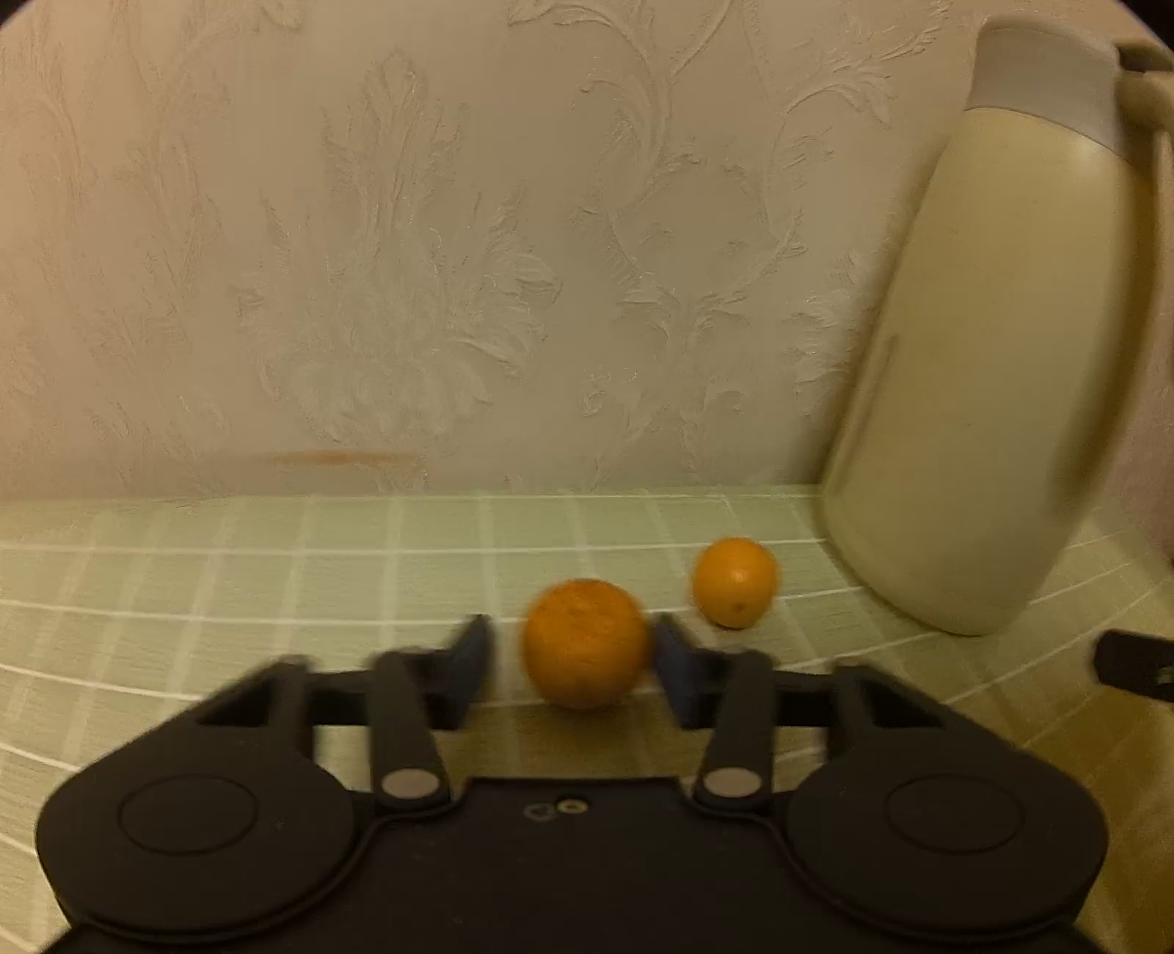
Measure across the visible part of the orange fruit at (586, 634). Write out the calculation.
Actual size ≈ 3.4 cm
Edge pixels: (586, 579), (586, 708)
Size in the image = 708 − 579 = 129 px
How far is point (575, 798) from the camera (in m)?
0.060
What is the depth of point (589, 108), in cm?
16.5
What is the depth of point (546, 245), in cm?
19.4
